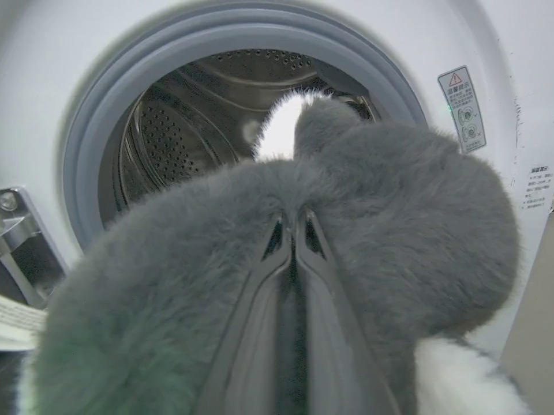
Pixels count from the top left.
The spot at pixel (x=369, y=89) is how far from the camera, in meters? 0.23 meters
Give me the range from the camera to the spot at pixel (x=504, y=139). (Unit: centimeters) 24 centimeters
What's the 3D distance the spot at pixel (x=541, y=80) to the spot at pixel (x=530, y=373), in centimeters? 63 centimeters
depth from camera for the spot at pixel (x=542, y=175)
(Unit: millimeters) 254 millimeters
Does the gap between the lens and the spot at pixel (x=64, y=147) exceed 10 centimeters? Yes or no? yes
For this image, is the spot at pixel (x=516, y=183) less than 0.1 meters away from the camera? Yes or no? no
